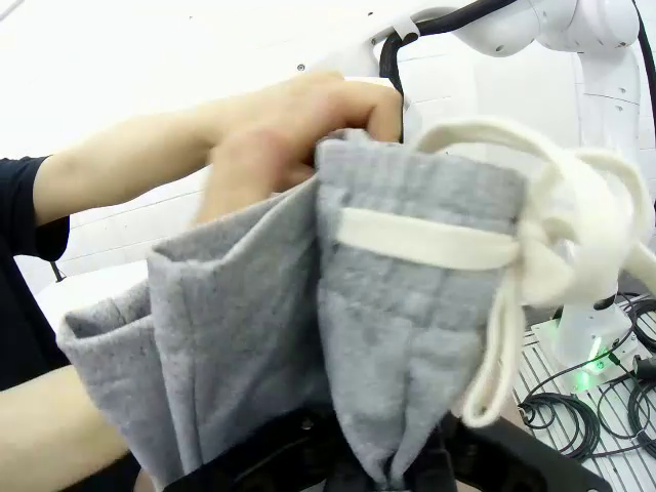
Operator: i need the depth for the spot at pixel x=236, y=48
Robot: Approx. 1.43 m.
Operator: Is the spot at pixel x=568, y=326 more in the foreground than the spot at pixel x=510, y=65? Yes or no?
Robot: Yes.
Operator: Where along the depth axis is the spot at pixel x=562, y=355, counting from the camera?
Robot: Approx. 0.62 m.
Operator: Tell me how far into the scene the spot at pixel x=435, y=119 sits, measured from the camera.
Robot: Approx. 1.52 m.
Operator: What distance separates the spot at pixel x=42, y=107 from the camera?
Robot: Approx. 1.49 m.
